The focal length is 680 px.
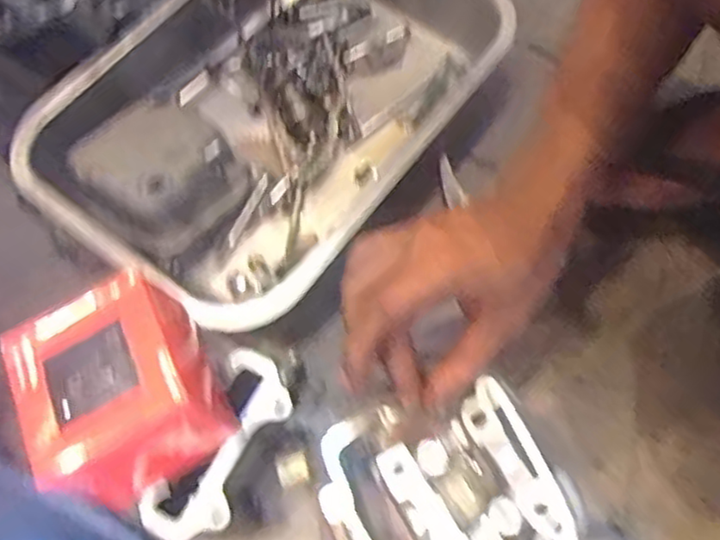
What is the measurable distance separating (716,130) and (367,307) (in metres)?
0.292

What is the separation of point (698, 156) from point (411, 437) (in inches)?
11.15

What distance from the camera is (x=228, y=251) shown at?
54.1cm

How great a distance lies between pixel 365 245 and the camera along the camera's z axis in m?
0.370

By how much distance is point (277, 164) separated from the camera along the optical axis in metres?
0.575

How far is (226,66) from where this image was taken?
61.4 cm

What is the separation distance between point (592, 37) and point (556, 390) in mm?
229

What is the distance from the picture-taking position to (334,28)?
60.5cm

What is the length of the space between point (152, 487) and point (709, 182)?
403 mm

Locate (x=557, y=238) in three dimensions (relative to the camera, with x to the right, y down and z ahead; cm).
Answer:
(10.6, -1.7, 35.8)

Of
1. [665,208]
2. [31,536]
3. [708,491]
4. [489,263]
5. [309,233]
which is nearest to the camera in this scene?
[489,263]

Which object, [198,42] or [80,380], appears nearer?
[80,380]

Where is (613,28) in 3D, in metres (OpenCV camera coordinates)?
(0.143, -0.136, 0.366)

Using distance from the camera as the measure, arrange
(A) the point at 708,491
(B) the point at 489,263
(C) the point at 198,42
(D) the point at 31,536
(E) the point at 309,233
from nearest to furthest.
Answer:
(B) the point at 489,263 → (D) the point at 31,536 → (A) the point at 708,491 → (E) the point at 309,233 → (C) the point at 198,42

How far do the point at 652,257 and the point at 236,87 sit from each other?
0.383 metres

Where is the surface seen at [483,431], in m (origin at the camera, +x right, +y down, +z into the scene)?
(0.063, 0.082, 0.348)

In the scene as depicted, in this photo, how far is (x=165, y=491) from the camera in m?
0.376

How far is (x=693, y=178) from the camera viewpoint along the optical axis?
18.10 inches

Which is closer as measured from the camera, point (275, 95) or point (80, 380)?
point (80, 380)

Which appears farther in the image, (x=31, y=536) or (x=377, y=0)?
(x=377, y=0)

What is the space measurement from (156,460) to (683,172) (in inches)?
15.06

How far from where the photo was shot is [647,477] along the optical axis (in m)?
0.416

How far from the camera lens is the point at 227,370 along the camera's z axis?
0.401 metres
